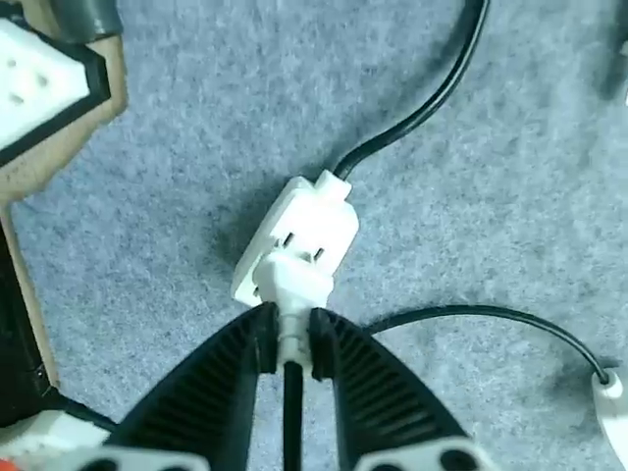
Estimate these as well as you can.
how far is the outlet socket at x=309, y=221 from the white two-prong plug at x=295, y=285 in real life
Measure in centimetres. Around 2.6 centimetres.
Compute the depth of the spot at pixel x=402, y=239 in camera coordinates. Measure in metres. Around 0.172 metres.
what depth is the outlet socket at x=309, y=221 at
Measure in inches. Around 6.0 inches.
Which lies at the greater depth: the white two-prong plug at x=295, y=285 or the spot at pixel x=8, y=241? The spot at pixel x=8, y=241.
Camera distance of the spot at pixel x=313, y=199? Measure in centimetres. Around 15.0 centimetres.
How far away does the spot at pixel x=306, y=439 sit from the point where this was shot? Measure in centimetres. Around 21.4 centimetres.
